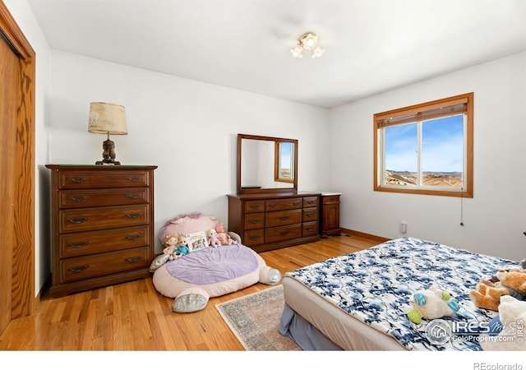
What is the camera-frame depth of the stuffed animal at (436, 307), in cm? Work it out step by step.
Opposite edges: (407, 316), (458, 304)
Real size across the line of sight: about 25.6 cm
Size in pixels = sqrt((458 - 407)^2 + (316 - 304)^2) = 52 px
Focal length: about 230 px
Distance = focal length * real size / size in pixels = 230 * 25.6 / 52 = 113.2 cm
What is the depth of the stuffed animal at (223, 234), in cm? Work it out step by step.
Opposite edges: (217, 224), (235, 244)
Real size across the line of sight: about 37.2 cm
Size in pixels = sqrt((235 - 217)^2 + (244 - 224)^2) = 27 px
Distance = focal length * real size / size in pixels = 230 * 37.2 / 27 = 316.9 cm
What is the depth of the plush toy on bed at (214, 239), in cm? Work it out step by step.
Opposite edges: (209, 228), (216, 247)
Real size across the line of sight: about 25.7 cm
Size in pixels = sqrt((216 - 209)^2 + (247 - 228)^2) = 20 px
Distance = focal length * real size / size in pixels = 230 * 25.7 / 20 = 295.6 cm
